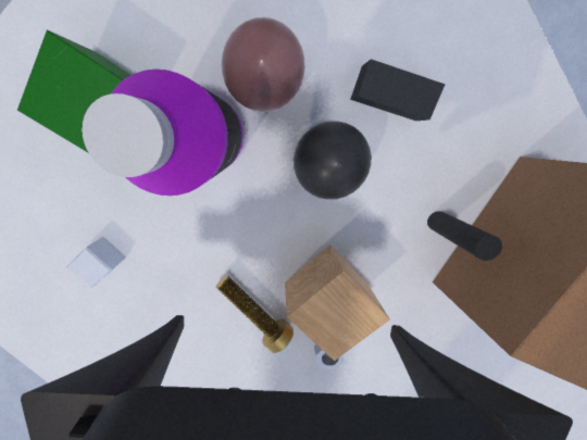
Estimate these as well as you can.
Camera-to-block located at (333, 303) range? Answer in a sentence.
That's 22.8 cm.
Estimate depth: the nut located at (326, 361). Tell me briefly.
30.1 cm, roughly.
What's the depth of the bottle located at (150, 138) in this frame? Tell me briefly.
Around 10.9 cm.
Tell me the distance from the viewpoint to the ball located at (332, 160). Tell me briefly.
Approximately 19.9 cm.
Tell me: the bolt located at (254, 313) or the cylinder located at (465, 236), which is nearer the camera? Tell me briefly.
The cylinder, by the look of it.
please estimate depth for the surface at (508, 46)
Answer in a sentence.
The surface at (508, 46) sits about 24.1 cm away.
